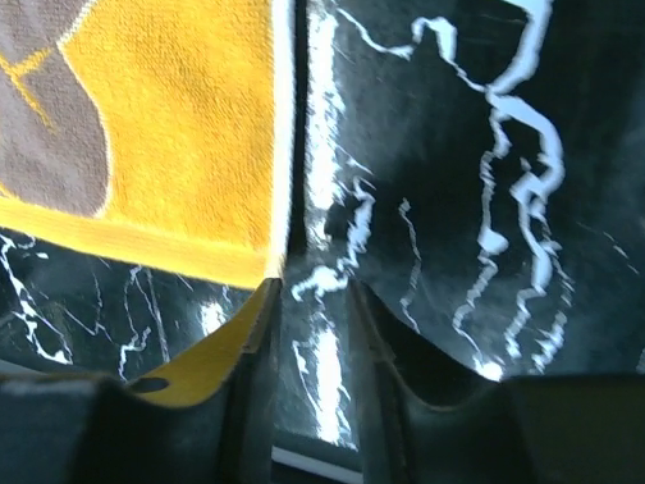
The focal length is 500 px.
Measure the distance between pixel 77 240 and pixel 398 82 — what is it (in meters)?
0.135

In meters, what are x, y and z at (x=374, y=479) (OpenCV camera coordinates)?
(0.009, 0.042, 0.090)

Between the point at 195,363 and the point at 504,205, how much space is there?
95 millimetres

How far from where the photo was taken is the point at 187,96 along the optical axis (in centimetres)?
15.1

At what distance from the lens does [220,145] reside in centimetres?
15.5

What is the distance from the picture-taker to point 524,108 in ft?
0.416

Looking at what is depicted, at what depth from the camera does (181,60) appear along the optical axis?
14.7cm

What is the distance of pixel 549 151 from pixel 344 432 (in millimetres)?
135

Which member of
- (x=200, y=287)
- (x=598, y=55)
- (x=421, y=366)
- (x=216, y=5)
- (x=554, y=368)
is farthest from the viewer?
(x=200, y=287)

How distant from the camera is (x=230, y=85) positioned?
145 mm

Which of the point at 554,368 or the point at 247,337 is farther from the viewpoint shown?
the point at 554,368

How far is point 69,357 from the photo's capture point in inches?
9.92

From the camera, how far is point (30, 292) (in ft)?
0.785

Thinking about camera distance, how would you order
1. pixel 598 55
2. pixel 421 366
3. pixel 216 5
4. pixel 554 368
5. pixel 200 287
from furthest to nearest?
pixel 200 287, pixel 554 368, pixel 216 5, pixel 598 55, pixel 421 366

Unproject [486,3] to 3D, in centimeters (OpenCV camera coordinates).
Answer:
(4.0, -5.8, 11.9)

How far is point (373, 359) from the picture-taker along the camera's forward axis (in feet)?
0.292

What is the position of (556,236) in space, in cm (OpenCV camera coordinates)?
(6.5, -0.2, 13.9)

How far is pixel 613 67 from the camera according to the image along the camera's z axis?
11.6cm

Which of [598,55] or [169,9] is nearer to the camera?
[598,55]

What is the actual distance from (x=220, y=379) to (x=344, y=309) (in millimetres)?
101

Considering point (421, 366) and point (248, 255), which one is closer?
point (421, 366)

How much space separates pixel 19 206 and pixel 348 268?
13.2 centimetres

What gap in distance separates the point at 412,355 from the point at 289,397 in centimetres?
12.8
